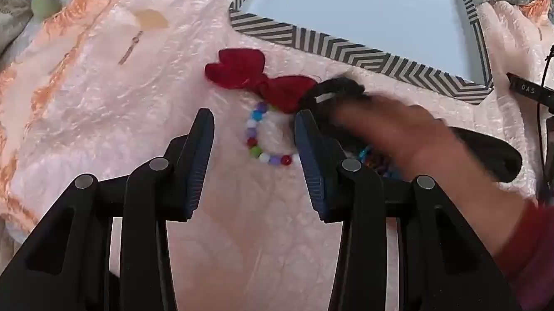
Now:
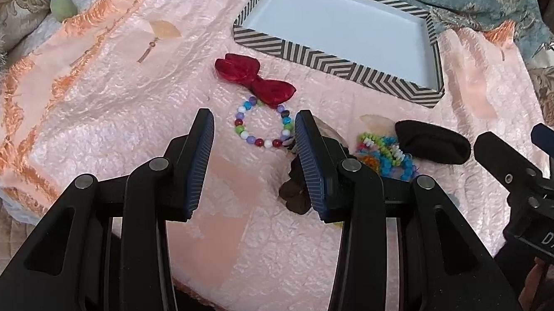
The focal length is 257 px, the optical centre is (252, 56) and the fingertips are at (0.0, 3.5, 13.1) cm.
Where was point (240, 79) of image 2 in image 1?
[240, 82]
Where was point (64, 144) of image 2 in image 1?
[38, 176]
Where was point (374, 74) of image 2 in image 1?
[412, 67]
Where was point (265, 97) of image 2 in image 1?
[276, 102]
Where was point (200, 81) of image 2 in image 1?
[186, 90]
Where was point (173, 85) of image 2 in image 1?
[152, 98]
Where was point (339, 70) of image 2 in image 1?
[367, 62]
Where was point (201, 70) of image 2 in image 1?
[188, 75]
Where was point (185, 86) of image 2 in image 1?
[167, 99]
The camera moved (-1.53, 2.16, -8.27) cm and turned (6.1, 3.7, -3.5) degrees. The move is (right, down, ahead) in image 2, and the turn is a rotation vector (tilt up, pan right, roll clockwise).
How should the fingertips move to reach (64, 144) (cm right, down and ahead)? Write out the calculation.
In image 1: (38, 176)
Lens distortion: too large to triangulate
Estimated depth: about 22.5 cm
Right of the camera: about -21.8 cm
Down from the camera: about 10.1 cm
From the fingertips = (right, down, depth) - fingertips = (-21.8, 10.1, 22.5) - (0.0, 3.5, 13.1) = (-21.8, 6.6, 9.4) cm
Between the fingers? no
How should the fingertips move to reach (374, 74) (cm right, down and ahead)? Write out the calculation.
In image 1: (412, 67)
Lens distortion: significant, but it mostly cancels in the depth
With the camera's turn undone = (412, 67) rotated by (-6.1, -3.7, 3.5) degrees = (390, 103)
Shift in y = 103 - 74 = 29 px
Pixels from centre = 103 - 56 = 47 px
Depth = (focal length * move down - pixels from centre * move ahead) / shift = (257 * 2.16 - 47 * (-8.27)) / 29 = (555.12 - (-388.69)) / 29 = 943.81 / 29 = 32.5 cm
Right of the camera: about 16.6 cm
Down from the camera: about 2.4 cm
From the fingertips = (right, down, depth) - fingertips = (16.6, 2.4, 32.5) - (0.0, 3.5, 13.1) = (16.6, -1.1, 19.4) cm
Between the fingers? no
